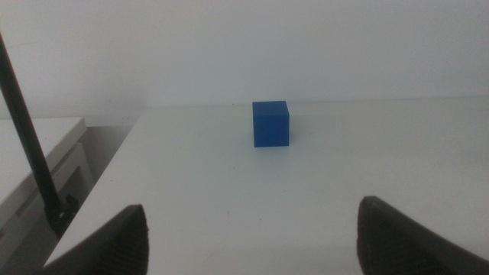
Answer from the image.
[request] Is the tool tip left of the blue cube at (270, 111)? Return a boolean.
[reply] true
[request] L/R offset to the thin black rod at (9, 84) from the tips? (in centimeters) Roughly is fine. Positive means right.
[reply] -29
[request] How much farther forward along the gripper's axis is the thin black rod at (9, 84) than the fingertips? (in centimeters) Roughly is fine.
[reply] 32
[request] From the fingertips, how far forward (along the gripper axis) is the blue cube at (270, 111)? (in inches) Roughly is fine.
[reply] 15
